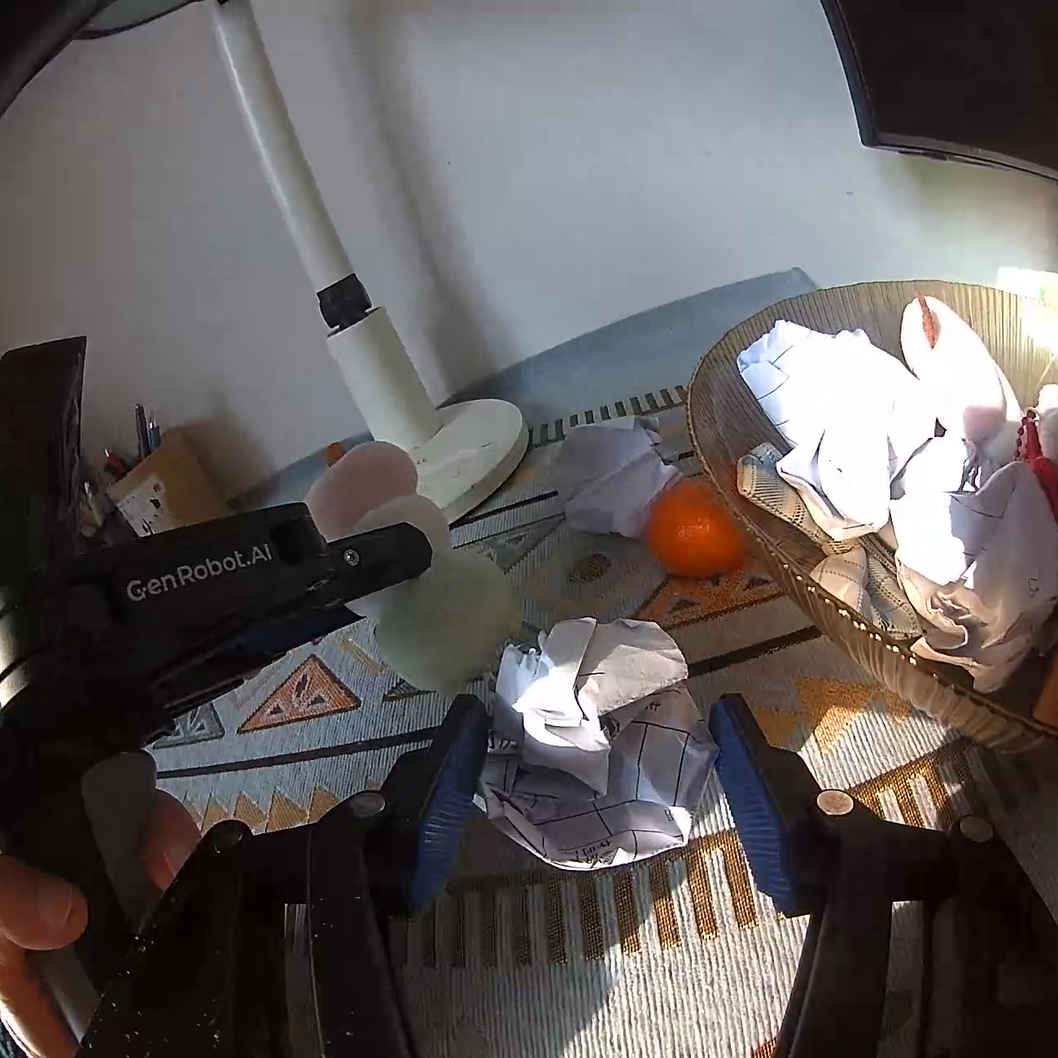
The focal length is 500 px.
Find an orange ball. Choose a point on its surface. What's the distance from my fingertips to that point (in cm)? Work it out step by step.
Where the fingertips would meet: pixel (597, 714), depth ≈ 12.9 cm
Orange ball: pixel (693, 538), depth ≈ 18.2 cm
Ahead = object depth - fingertip depth = 18.2 - 12.9 = 5.3 cm
Right of the fingertips ≈ 3.6 cm
Down from the fingertips ≈ -5.0 cm
Straight-line distance = √(ahead² + right² + down²) = √(5.3² + 3.6² + (-5.0)²) = 8.1 cm
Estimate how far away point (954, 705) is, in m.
0.071
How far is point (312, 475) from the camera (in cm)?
39.5
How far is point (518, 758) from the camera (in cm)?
10.5
